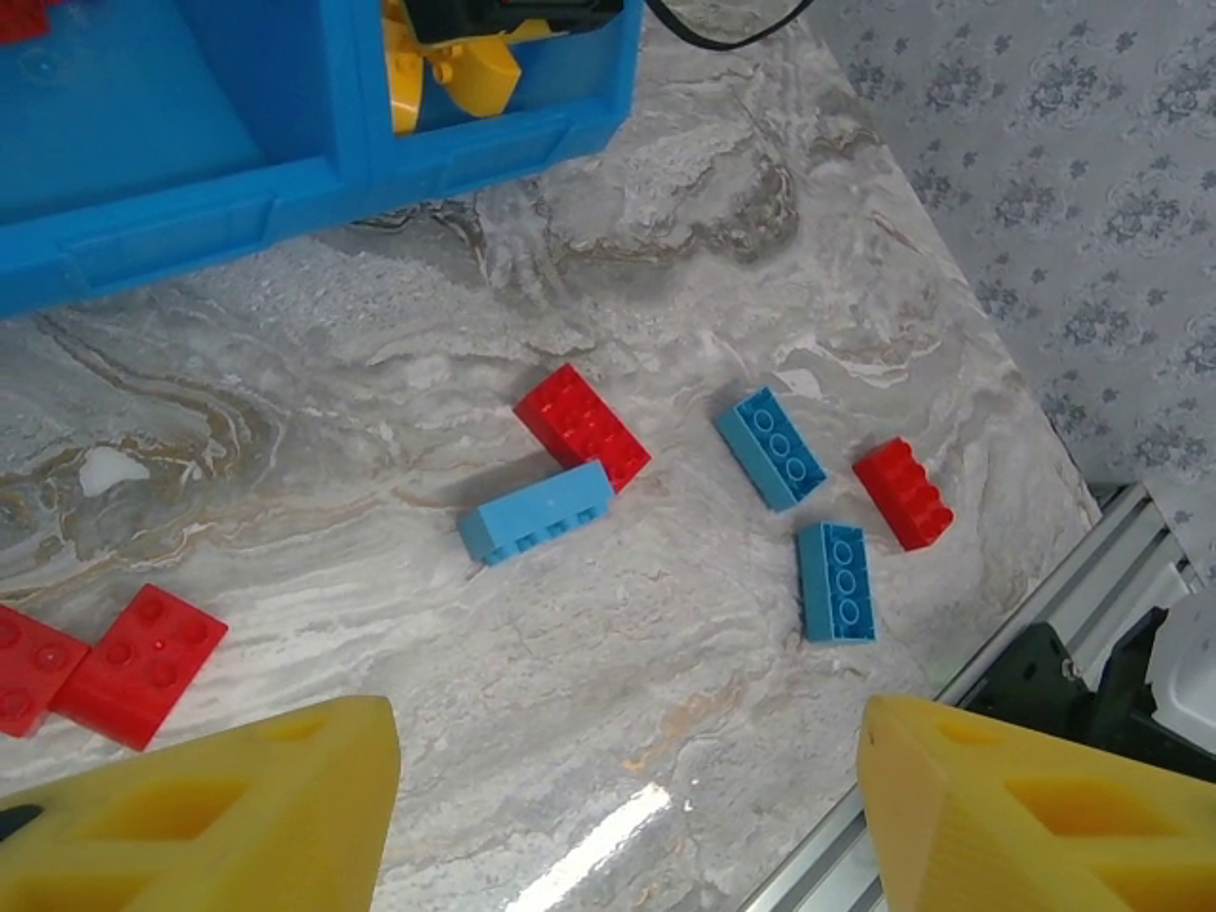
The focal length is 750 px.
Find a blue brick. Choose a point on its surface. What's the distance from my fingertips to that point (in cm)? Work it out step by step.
Where the fingertips would meet: at (627, 737), depth: about 9.3 cm
Blue brick: at (757, 428), depth: about 40.8 cm
Ahead = object depth - fingertip depth = 40.8 - 9.3 = 31.5 cm
Right of the fingertips: about 7.5 cm
Down from the fingertips: about -5.1 cm
Total distance = sqrt(ahead^2 + right^2 + down^2) = sqrt(31.5^2 + 7.5^2 + (-5.1)^2) = 32.8 cm
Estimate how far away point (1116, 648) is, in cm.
37.9
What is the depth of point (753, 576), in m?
0.401
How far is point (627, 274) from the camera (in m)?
0.426
